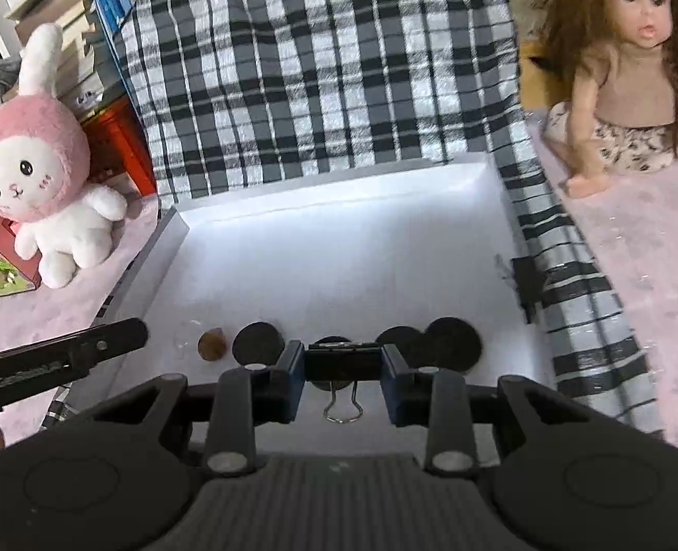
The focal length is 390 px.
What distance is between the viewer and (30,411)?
0.267 m

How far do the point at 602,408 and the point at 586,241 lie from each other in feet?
0.427

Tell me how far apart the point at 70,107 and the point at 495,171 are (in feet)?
1.543

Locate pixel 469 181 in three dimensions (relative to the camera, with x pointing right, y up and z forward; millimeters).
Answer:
(107, 77, 299)

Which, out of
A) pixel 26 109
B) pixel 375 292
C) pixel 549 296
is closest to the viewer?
pixel 549 296

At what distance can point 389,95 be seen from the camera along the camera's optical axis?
1.058ft

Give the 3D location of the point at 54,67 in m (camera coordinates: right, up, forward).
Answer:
(-0.319, 0.227, 0.294)

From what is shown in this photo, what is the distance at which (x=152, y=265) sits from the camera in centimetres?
32.8

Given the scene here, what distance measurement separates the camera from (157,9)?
0.295 metres

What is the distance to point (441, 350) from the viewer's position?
0.205 m

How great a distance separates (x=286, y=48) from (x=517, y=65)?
217mm

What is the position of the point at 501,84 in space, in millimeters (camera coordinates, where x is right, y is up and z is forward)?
(146, 170, 293)

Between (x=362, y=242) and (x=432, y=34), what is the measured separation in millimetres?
200

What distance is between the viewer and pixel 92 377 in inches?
9.58

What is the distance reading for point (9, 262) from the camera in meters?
0.390

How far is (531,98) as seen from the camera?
1.118 ft

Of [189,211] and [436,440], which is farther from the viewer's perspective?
[189,211]

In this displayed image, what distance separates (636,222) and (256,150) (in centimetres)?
35.4

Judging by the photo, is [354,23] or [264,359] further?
[354,23]

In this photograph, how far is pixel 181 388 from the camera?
0.082 meters

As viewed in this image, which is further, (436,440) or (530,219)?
(530,219)

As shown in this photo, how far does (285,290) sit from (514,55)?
286mm

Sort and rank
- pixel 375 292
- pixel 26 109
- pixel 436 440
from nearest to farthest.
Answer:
pixel 436 440
pixel 375 292
pixel 26 109
